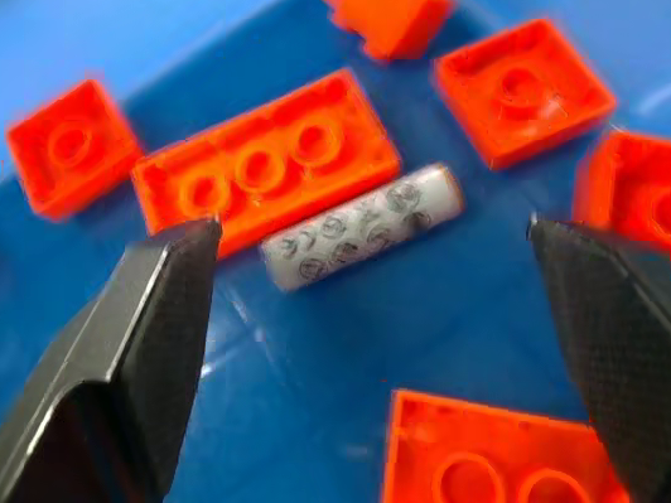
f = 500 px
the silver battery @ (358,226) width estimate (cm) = 1.5
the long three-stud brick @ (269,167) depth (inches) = 5.2
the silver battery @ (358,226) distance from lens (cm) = 12.3
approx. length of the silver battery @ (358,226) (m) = 0.052
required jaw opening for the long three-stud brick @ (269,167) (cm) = 3.2
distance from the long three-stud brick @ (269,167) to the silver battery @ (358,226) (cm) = 2.9
